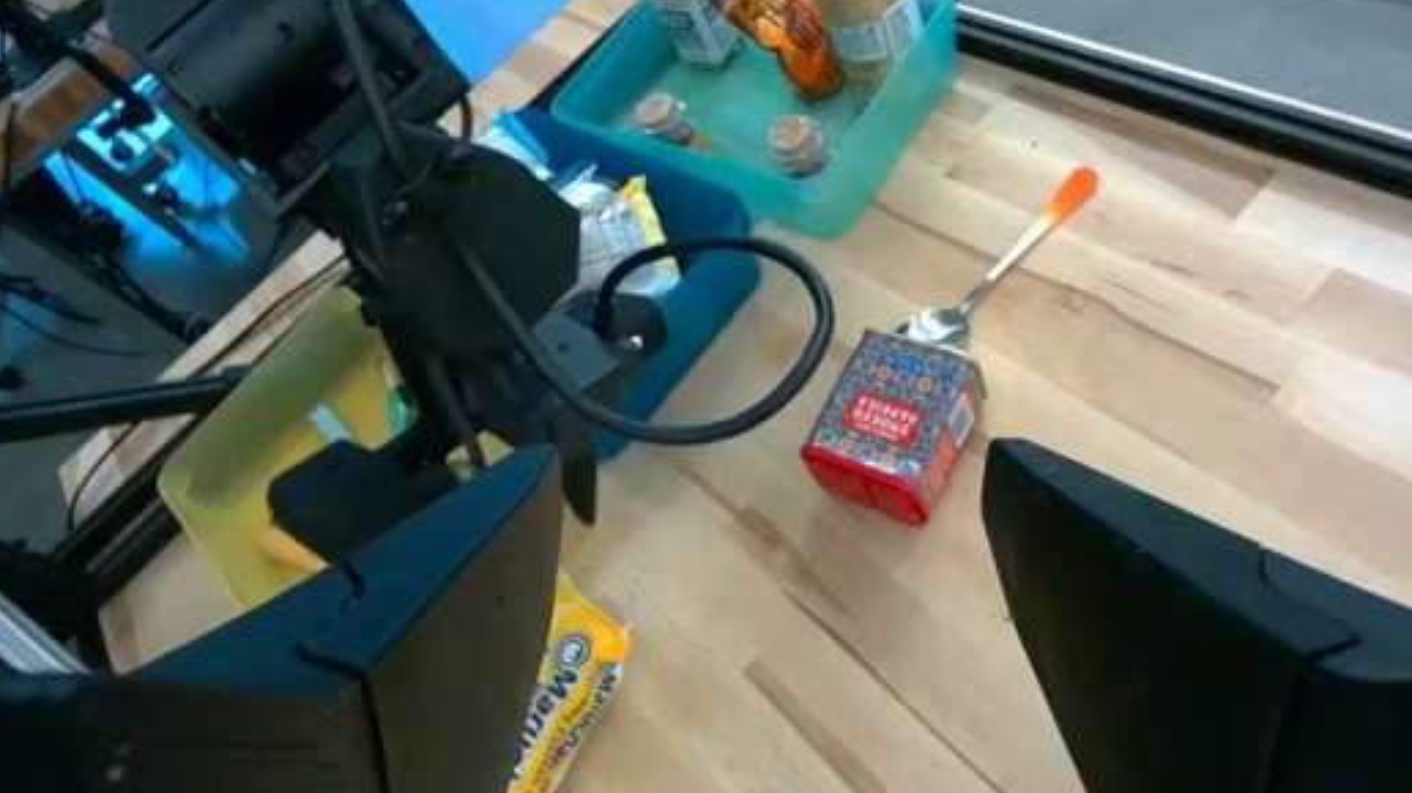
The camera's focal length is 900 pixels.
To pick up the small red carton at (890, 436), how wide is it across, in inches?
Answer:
2.7
